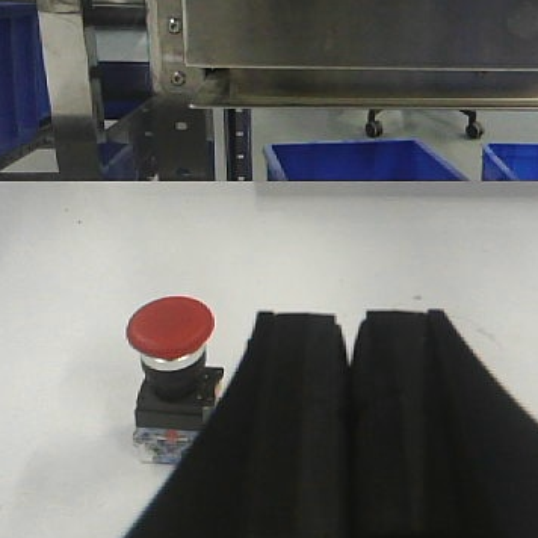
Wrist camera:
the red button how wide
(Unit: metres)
0.038 m

